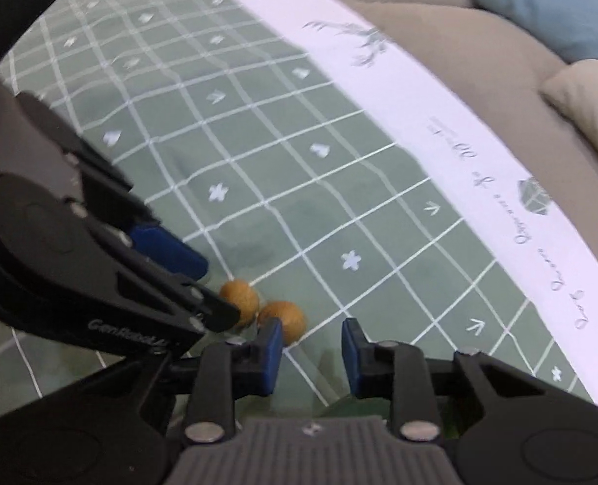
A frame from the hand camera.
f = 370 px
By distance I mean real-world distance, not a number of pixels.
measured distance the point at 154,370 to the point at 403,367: 60 millimetres
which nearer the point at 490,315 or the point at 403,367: the point at 403,367
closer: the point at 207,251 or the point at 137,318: the point at 137,318
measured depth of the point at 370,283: 250 millimetres
